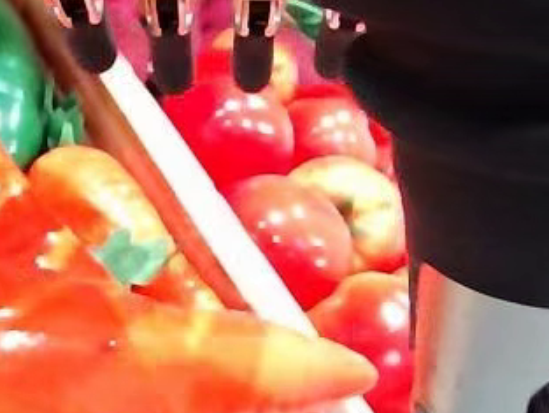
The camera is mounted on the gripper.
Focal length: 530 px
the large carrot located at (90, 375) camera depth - 9.2 centimetres
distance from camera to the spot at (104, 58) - 17.6 centimetres
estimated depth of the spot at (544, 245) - 6.9 centimetres
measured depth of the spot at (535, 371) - 8.4 centimetres
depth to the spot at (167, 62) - 18.5 centimetres
